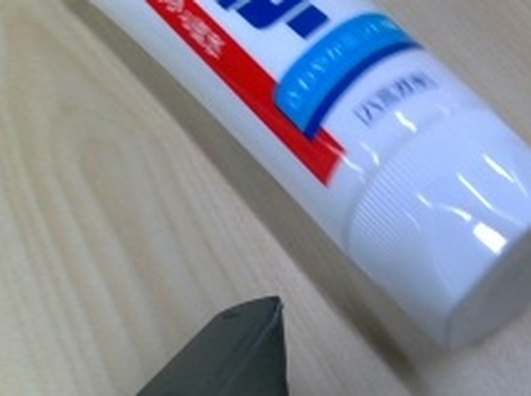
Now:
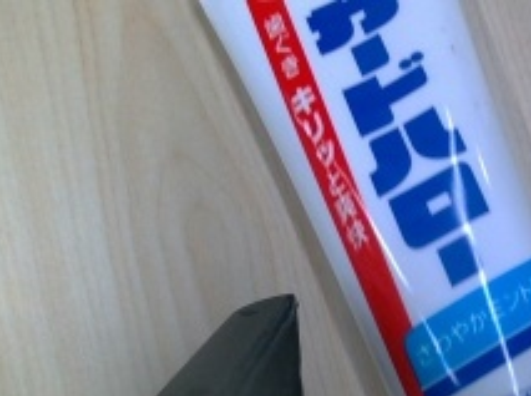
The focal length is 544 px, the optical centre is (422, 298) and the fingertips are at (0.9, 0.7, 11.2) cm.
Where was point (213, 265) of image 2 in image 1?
[112, 183]
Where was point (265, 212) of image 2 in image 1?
[156, 130]
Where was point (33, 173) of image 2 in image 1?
out of view
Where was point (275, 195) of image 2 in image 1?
[162, 113]
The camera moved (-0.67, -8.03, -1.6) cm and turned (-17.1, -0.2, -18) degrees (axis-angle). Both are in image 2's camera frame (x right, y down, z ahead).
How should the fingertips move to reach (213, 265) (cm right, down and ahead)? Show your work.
In image 1: (112, 183)
Lens distortion: small
Without the rotation = (112, 183) rotated by (17.1, 0.2, 18) degrees = (154, -111)
Shift in y = -111 - 265 = -376 px
Pixels from centre = -111 - 298 = -409 px
Depth = (focal length * move down - pixels from centre * move ahead) / shift = (544 * (-8.03) - (-409) * (-1.6)) / (-376) = (-4368.32 - 654.4) / (-376) = -5022.72 / (-376) = 13.4 cm
Right of the camera = (x - centre x) * depth / focal length = (213 - 422) * 13.4 / 544 = -5.1 cm
Down from the camera = (y - centre y) * depth / focal length = (265 - 298) * 13.4 / 544 = -0.8 cm
From the fingertips = (right, down, depth) - fingertips = (-5.1, -0.8, 13.4) - (0.9, 0.7, 11.2) = (-6.0, -1.5, 2.2) cm
Between the fingers? no
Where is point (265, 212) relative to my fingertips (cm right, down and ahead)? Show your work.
In image 1: (156, 130)
Lens distortion: small
Without the rotation = (156, 130) rotated by (17.1, 0.2, 18) degrees = (215, -164)
Shift in y = -164 - 212 = -376 px
Pixels from centre = -164 - 298 = -462 px
Depth = (focal length * move down - pixels from centre * move ahead) / shift = (544 * (-8.03) - (-462) * (-1.6)) / (-376) = (-4368.32 - 739.2) / (-376) = -5107.52 / (-376) = 13.6 cm
Right of the camera = (x - centre x) * depth / focal length = (265 - 422) * 13.6 / 544 = -3.9 cm
Down from the camera = (y - centre y) * depth / focal length = (212 - 298) * 13.6 / 544 = -2.1 cm
From the fingertips = (right, down, depth) - fingertips = (-3.9, -2.1, 13.6) - (0.9, 0.7, 11.2) = (-4.8, -2.8, 2.4) cm
Between the fingers? no
